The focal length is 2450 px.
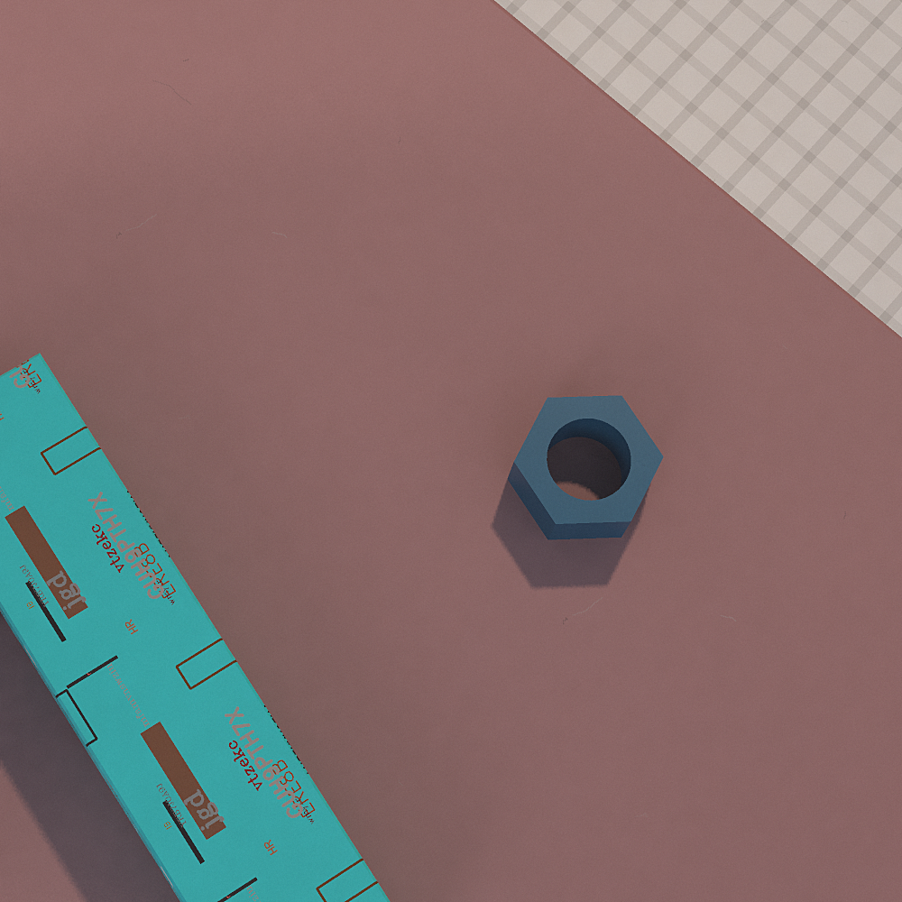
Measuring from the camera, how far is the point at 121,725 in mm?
675

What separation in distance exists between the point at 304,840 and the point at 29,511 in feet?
0.395

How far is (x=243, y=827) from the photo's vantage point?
0.670 meters

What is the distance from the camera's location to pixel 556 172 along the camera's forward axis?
2.509 ft

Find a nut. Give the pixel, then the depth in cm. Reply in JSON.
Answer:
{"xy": [603, 428], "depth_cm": 72.9}

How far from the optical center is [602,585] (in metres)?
0.731

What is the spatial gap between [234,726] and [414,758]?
6.2 centimetres

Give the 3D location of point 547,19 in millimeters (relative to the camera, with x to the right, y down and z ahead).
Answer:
(71, -320, 1818)

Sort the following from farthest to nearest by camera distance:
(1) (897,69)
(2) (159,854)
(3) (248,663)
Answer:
(1) (897,69)
(3) (248,663)
(2) (159,854)

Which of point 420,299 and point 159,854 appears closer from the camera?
point 159,854

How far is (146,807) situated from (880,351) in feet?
0.873

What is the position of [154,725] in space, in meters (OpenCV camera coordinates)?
(-0.082, 0.076, 0.676)

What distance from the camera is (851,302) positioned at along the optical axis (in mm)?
761

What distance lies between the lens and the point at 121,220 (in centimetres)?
75.0

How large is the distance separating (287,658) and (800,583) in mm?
155

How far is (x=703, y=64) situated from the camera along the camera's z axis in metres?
1.818

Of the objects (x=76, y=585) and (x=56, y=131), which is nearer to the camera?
(x=76, y=585)

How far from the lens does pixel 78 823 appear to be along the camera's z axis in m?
0.701
